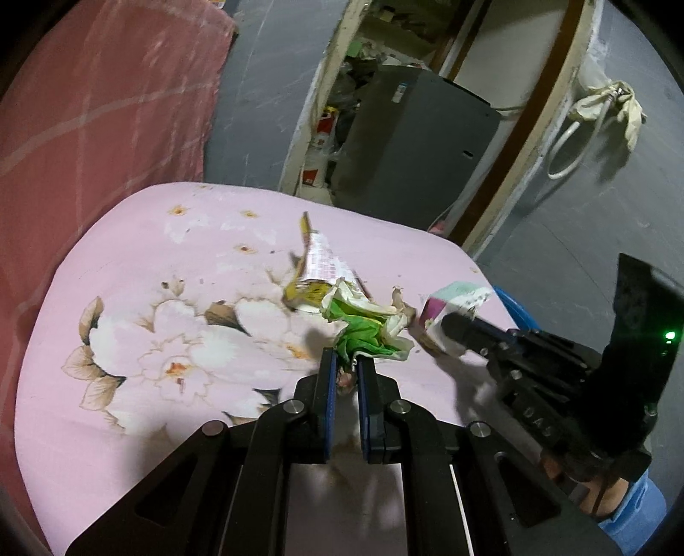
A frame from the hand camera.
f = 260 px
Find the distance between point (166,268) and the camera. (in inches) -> ~5.9 inches
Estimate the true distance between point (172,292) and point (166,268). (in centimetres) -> ~2.4 centimetres
